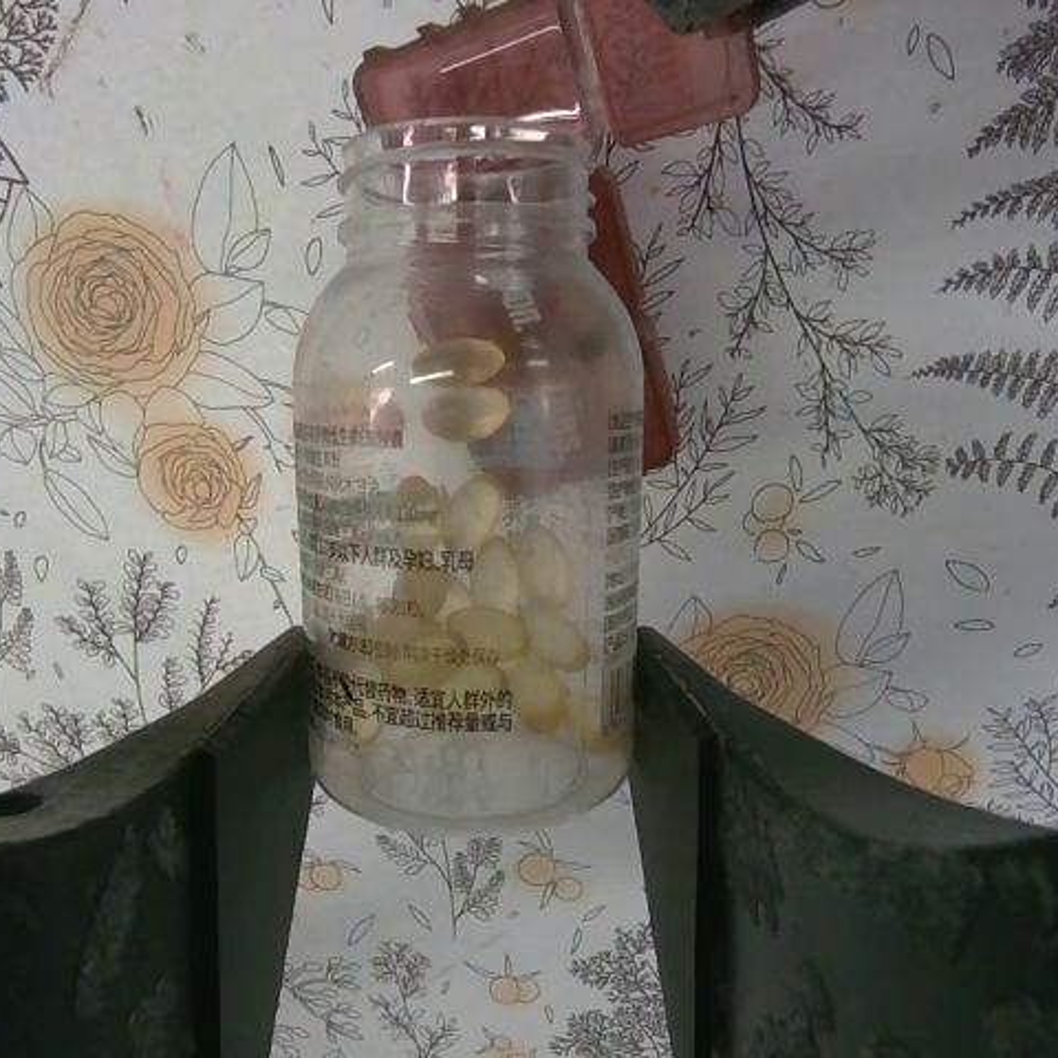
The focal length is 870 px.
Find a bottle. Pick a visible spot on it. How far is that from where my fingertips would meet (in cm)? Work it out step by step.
Where the fingertips would meet: at (465, 651), depth ≈ 14.9 cm
Bottle: at (470, 397), depth ≈ 10.6 cm
Ahead = object depth - fingertip depth = 10.6 - 14.9 = -4.3 cm
Right of the fingertips ≈ 0.1 cm
Down from the fingertips ≈ -3.7 cm
Total distance = √(ahead² + right² + down²) = √((-4.3)² + 0.1² + (-3.7)²) = 5.7 cm
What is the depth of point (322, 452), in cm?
11.3
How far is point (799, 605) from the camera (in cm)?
20.4
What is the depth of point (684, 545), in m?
0.201
